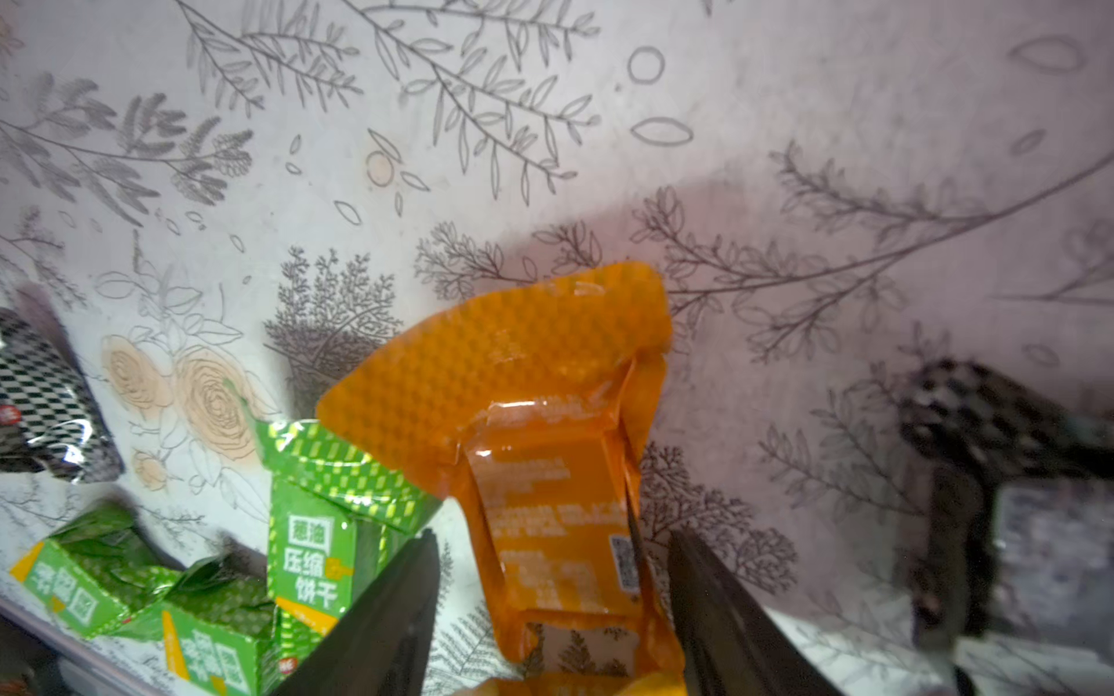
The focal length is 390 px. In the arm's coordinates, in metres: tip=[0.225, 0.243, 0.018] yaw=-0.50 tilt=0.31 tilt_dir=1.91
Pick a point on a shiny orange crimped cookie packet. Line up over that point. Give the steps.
Shiny orange crimped cookie packet: at (505, 402)
Going straight down, the gripper lands at: (551, 564)
Offset right in the picture: about -0.010 m
Offset up in the picture: about 0.039 m
Picture right, in the arm's axes = (cos(yaw), sin(yaw)) = (cos(-0.50), sin(-0.50)) = (0.878, -0.479)
Picture up, in the arm's axes = (-sin(yaw), cos(yaw)) = (0.479, 0.878)
Move = offset right * picture right + offset up * picture up = -0.010 * (0.878, -0.479) + 0.039 * (0.479, 0.878) = (0.010, 0.039) m
Goal = tip + move = (0.225, 0.243) + (0.010, 0.039) = (0.235, 0.282) m
Length of the move = sqrt(0.010^2 + 0.039^2) = 0.040 m
Lined up before the move (within 0.02 m)? 0.040 >= 0.02, so no
